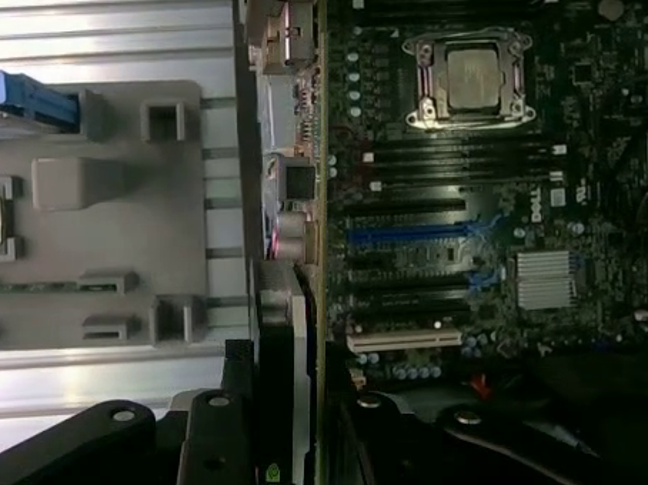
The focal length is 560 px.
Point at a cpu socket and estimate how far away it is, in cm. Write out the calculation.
Position in the image: (470, 72)
Edges: (417, 82), (522, 77)
Span in the image = √((522 − 417)² + (82 − 77)²) = 105 px
True span ≈ 8.2 cm
Depth = focal length × true span ÷ span in the image = 560 × 8.2 ÷ 105 = 43.7 cm
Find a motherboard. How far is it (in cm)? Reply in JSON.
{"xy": [480, 114], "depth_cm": 43.1}
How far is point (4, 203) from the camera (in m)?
0.427
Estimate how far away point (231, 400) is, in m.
0.110
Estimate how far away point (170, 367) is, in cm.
45.2
